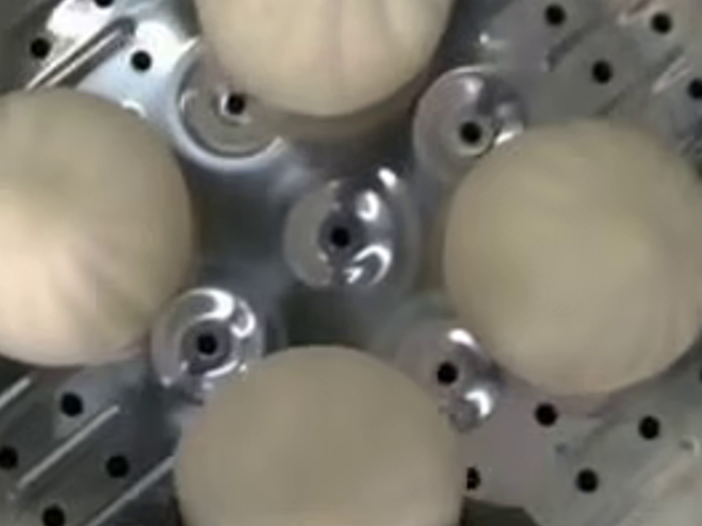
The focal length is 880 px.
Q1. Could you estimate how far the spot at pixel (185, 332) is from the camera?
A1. Roughly 10.2 in from the viewpoint.

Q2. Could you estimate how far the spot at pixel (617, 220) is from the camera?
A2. Roughly 8.7 in from the viewpoint.

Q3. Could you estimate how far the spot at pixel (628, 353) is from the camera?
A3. Roughly 9.0 in from the viewpoint.

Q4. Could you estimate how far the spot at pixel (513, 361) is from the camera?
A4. Roughly 9.6 in from the viewpoint.

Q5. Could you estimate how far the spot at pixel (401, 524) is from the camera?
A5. Roughly 8.3 in from the viewpoint.

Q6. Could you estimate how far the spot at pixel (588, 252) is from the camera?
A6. Roughly 8.8 in from the viewpoint.

